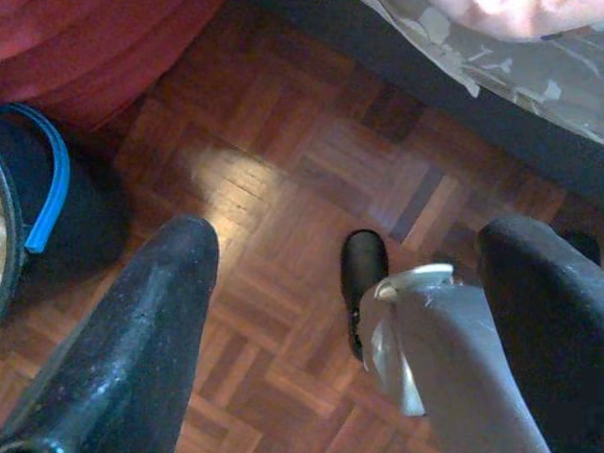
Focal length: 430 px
- Tell me if the surface at [282, 216] is beyond 30 inches from the camera. (Y/N)
- N
- What is the direct line distance between the parquet floor at pixel [283, 176] and the surface at [126, 215], in inches? Tell me briefly.
- I get 9.5 inches.
- What is the distance between the camera and the parquet floor at pixel [283, 176], in inches? Tell me briefly.
- About 24.4 inches.
- Compared with the surface at [223, 123], is the surface at [525, 84] closer to the camera? (Y/N)
- Y
- quick check: the surface at [101, 311] or the surface at [126, 215] closer to cam? Tell me briefly.
- The surface at [101, 311], by the look of it.
- What depth does the camera see the surface at [256, 9] at, in inches? Tell me briefly.
- Roughly 23.3 inches from the viewpoint.
